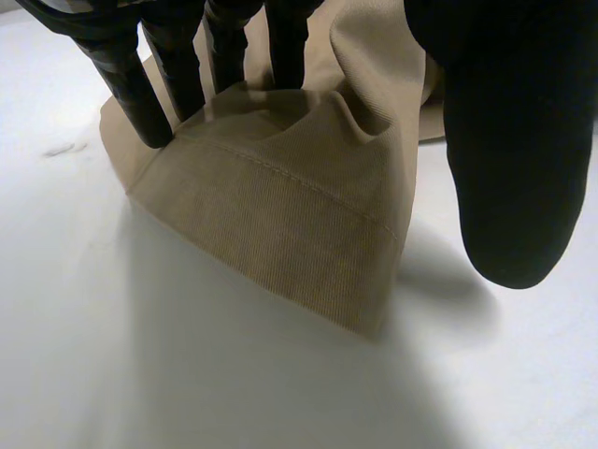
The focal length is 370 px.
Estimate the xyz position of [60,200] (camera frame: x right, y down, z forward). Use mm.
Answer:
(-119, -13, 181)

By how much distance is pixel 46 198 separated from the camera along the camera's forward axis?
18.2cm

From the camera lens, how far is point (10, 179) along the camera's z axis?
0.195m

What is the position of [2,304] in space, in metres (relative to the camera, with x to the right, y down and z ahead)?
(-0.121, 0.031, 0.148)

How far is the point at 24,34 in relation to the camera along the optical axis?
1.577 ft

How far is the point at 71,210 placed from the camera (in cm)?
17.6

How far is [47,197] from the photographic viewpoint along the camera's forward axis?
7.20 inches

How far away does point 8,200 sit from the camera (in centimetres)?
18.4

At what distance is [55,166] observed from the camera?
0.199 meters

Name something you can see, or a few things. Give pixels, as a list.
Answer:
- leg hem [281, 215]

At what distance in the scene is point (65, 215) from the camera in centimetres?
17.4
